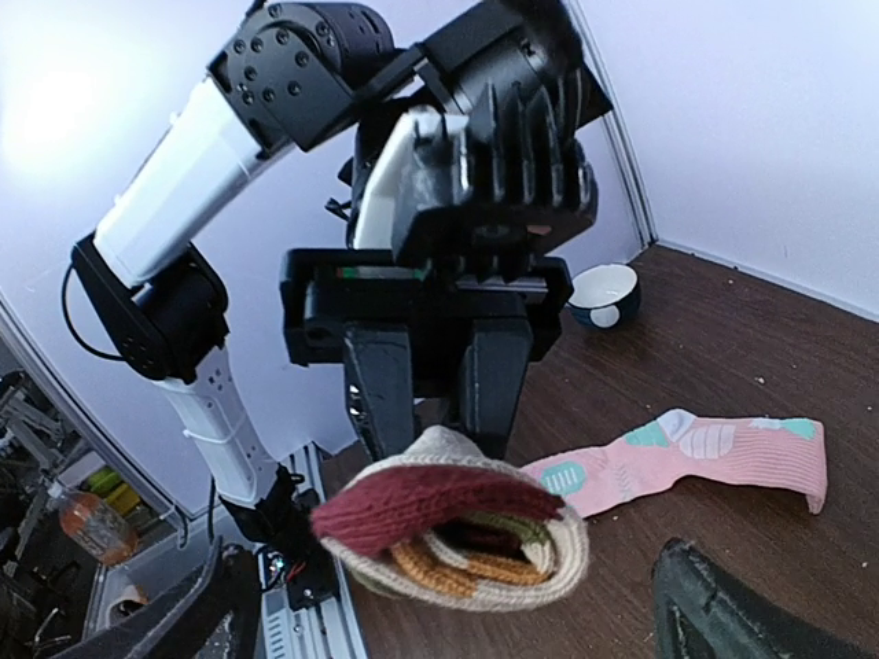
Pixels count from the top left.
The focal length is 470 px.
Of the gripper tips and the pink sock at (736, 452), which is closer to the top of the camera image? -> The pink sock at (736, 452) is nearer the top of the camera image than the gripper tips.
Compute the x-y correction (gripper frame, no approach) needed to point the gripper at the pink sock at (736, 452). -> You'd move 0.275m right and 0.174m down.
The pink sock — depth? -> I'd estimate 0.375m.
